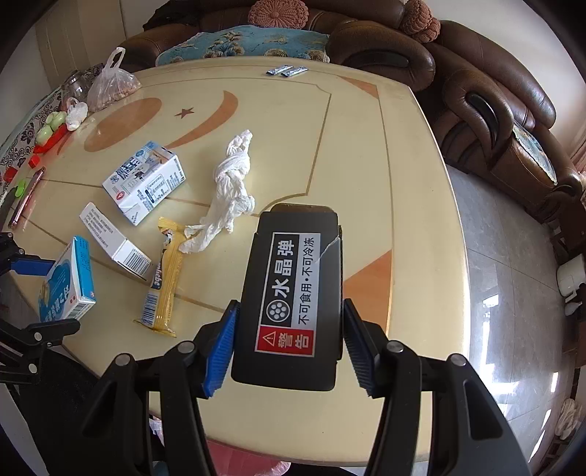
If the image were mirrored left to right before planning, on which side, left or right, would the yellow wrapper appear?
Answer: Right.
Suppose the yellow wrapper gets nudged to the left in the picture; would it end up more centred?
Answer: No.
